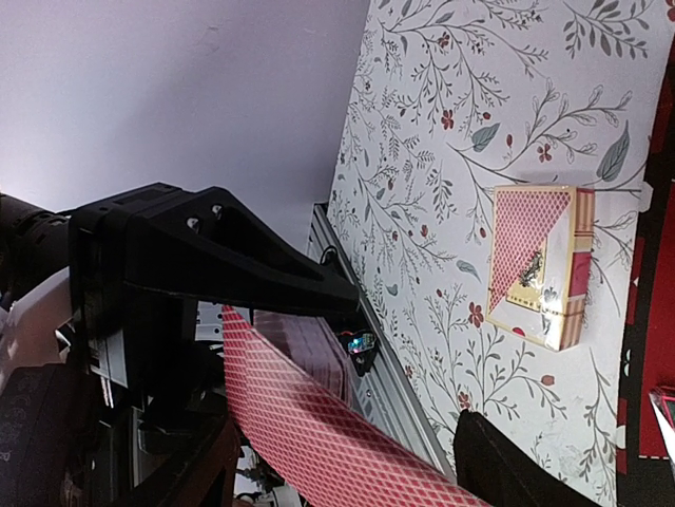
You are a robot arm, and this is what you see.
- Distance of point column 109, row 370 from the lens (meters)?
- 0.112 m
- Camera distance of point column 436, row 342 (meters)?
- 0.317 m
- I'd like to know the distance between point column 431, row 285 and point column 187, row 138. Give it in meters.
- 0.422 m
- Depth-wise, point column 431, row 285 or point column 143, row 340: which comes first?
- point column 143, row 340
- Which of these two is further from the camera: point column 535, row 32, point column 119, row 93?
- point column 119, row 93
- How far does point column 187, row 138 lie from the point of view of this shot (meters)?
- 0.505 m
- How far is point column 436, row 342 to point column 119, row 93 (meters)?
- 0.528 m
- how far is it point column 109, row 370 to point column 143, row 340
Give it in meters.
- 0.019 m
